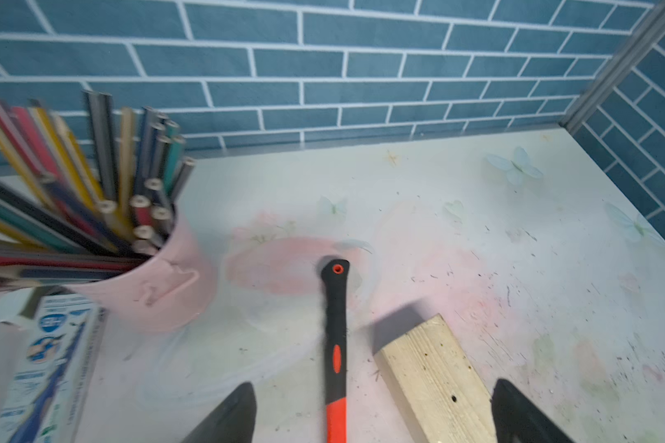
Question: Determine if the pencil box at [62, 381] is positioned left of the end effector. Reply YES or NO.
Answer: YES

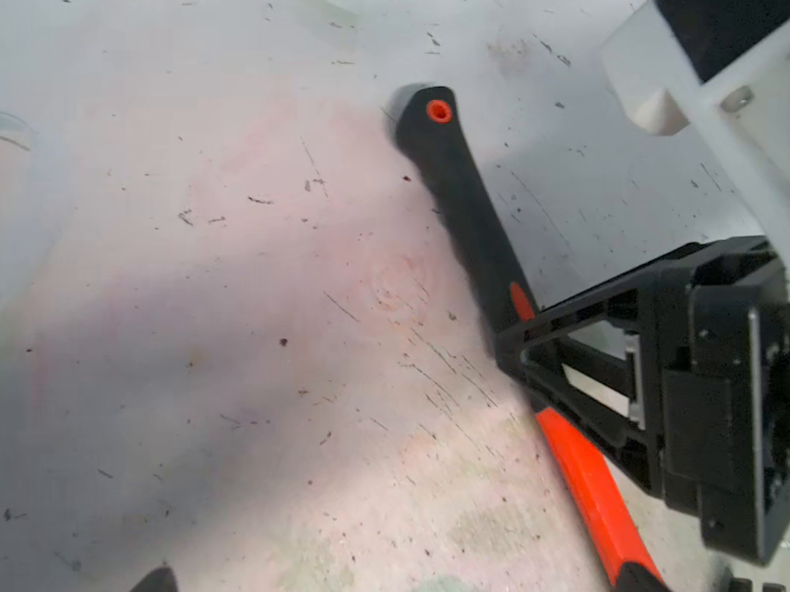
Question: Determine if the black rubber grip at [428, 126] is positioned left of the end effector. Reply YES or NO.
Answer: NO

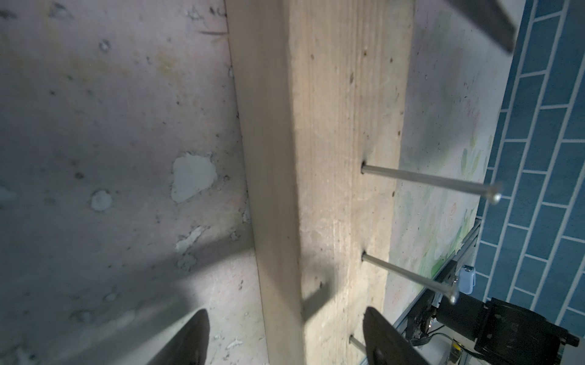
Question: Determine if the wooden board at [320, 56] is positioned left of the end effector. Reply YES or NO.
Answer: NO

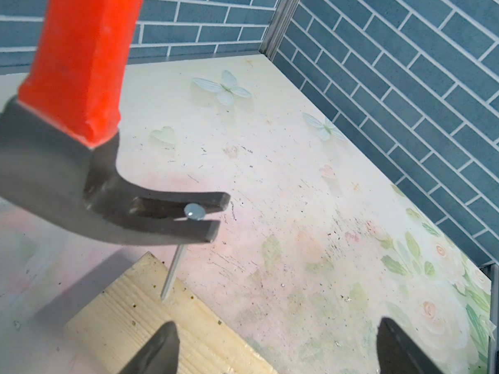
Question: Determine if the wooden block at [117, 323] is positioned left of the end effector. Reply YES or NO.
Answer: YES

